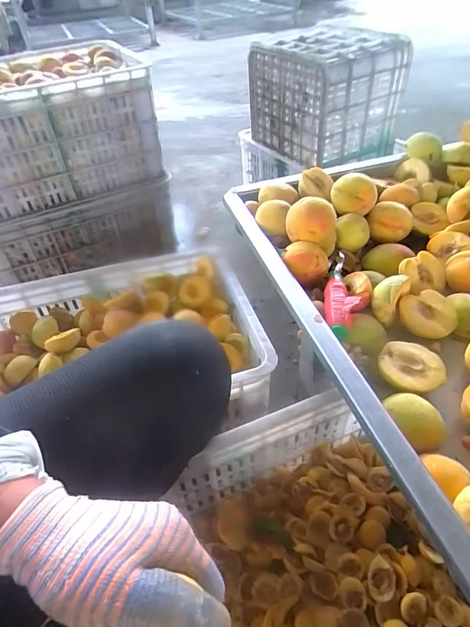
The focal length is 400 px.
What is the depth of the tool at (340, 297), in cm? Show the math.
Edges: (340, 251), (342, 342)
Physical size across the line of sight ≈ 10.2 cm
Size in pixels = sqrt((342 - 340)^2 + (342 - 251)^2) = 91 px
Depth = focal length * physical size / size in pixels = 400 * 10.2 / 91 = 44.8 cm
